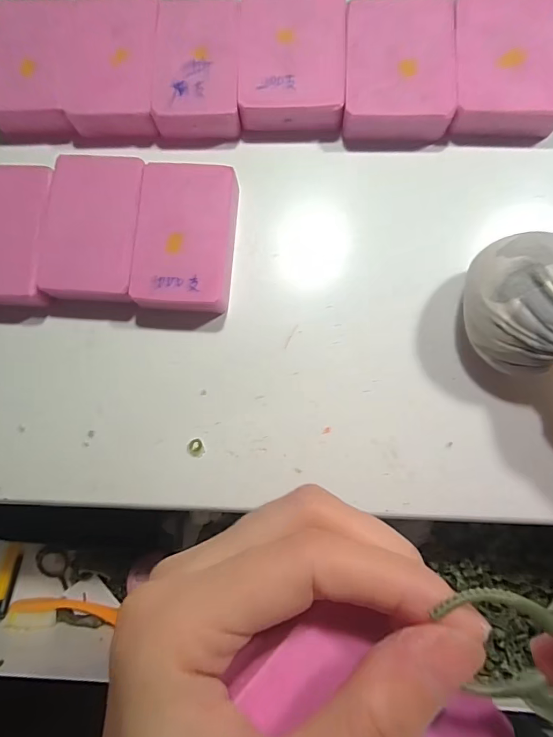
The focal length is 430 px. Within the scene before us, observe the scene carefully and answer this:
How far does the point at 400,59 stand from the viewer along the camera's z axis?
0.209 m

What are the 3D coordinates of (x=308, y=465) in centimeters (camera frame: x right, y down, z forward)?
(1.5, 4.6, 19.9)

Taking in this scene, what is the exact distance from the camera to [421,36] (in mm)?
210

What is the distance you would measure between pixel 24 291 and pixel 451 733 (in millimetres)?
230

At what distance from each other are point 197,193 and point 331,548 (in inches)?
6.79

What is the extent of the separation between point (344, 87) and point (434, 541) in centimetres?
24.2

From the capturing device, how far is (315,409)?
8.03 inches

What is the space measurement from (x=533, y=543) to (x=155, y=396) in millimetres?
233

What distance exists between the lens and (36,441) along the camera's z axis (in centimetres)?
21.3

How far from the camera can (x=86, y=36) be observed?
223 millimetres

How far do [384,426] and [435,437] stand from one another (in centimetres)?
2.4

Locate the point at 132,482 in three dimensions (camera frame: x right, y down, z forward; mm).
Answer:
(-69, 55, 207)

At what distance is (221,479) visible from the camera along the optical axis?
20.3 cm

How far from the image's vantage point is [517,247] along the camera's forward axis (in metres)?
0.173

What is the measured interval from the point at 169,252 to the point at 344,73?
12.4 centimetres

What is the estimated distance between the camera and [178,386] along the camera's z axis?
21.2 centimetres

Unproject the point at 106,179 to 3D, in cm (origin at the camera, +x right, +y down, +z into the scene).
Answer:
(-8.3, -9.3, 21.1)

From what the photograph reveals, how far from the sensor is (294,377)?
20.6cm
